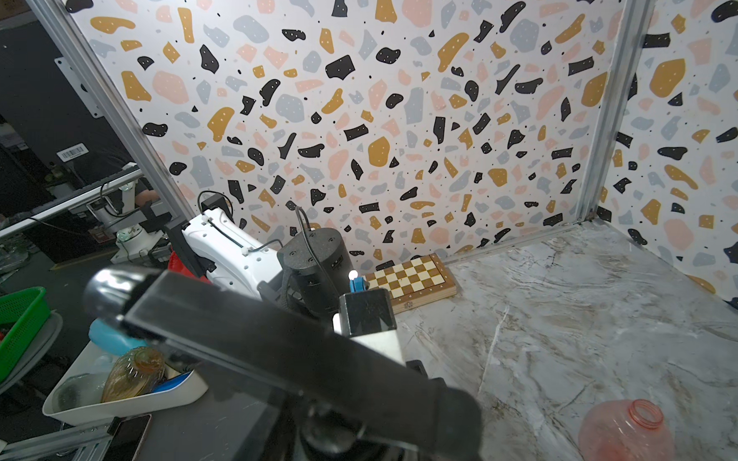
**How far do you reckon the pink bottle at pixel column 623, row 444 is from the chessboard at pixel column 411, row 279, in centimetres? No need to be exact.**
~42 centimetres.

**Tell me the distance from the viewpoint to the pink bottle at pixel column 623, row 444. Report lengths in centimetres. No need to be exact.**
~35 centimetres.

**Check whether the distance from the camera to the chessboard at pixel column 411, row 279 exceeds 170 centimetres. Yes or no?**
No.

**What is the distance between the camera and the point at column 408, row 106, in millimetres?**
~629 millimetres.

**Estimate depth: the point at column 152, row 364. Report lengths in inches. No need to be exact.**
~23 inches.

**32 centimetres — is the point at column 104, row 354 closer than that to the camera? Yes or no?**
No.

